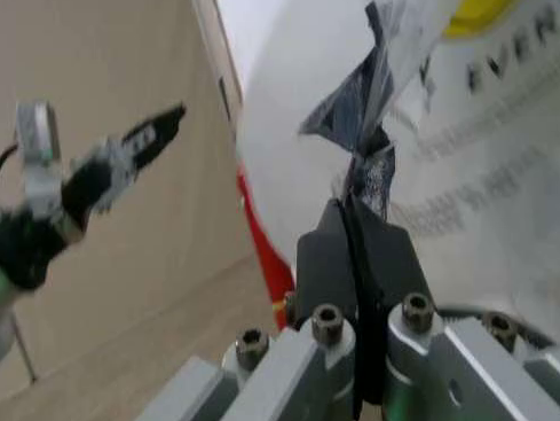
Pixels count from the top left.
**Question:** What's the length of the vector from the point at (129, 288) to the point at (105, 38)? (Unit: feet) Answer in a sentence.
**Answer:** The point at (129, 288) and the point at (105, 38) sit about 3.2 feet from each other.

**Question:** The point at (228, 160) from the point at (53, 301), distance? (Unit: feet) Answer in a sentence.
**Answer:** The segment joining the point at (228, 160) and the point at (53, 301) has a length of 3.4 feet.

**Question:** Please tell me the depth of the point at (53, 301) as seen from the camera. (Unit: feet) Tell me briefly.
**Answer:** The depth of the point at (53, 301) is 6.0 feet.

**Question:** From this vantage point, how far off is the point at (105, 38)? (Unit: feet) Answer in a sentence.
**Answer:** Seen from the camera, the point at (105, 38) lies at a depth of 6.5 feet.

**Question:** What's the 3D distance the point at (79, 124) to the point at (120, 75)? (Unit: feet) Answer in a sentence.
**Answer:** distance from the point at (79, 124) to the point at (120, 75) is roughly 0.9 feet

